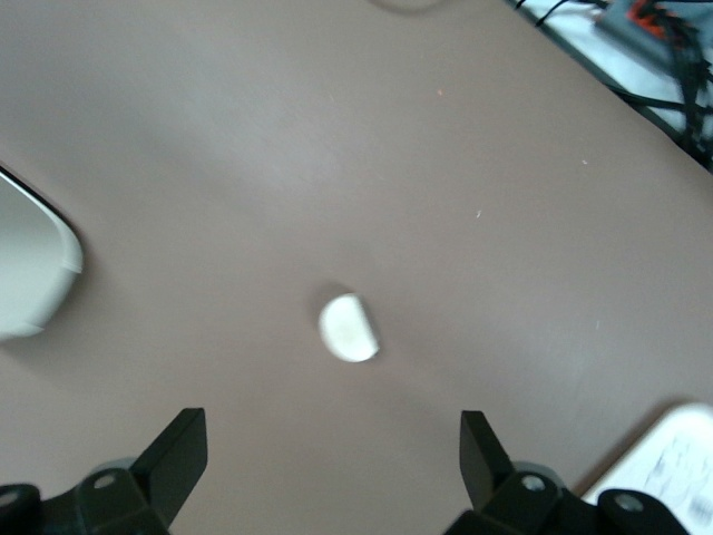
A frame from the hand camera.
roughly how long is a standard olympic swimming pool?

an olympic swimming pool is 50 metres long.

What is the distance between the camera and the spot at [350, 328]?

41.0 cm

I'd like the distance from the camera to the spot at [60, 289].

42.0 cm

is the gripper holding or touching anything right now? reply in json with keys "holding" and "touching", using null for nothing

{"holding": null, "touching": null}

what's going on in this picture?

a black two-fingered gripper is open above a smooth greyish-brown surface with a small white rounded piece in the middle, other white objects at the left and lower right edges, and some dark cables in the top right corner.

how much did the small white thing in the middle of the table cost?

can't tell from the photo

